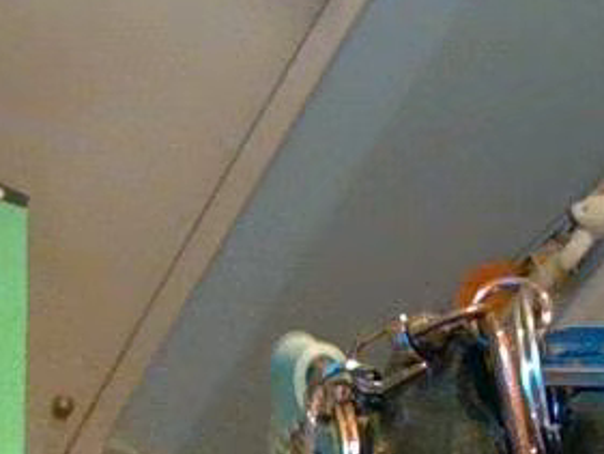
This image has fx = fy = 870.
**Looking at this photo, what's the depth of the spot at <308, 18>?
A: 707 cm
B: 378 cm
C: 108 cm
D: 202 cm**
C

**depth of the spot at <149, 319>
A: 228 cm
B: 428 cm
C: 122 cm**
C

**Determine whether the spot at <134, 7> is positioned at a distance of less than 50 cm from the camera.
A: Yes
B: No**
B

**ok so the spot at <514, 433> and the spot at <241, 153>, which one is further away from the camera in this shot
A: the spot at <241, 153>
B: the spot at <514, 433>**
A

**what depth is the spot at <226, 214> at
A: 116 cm
B: 238 cm**
A

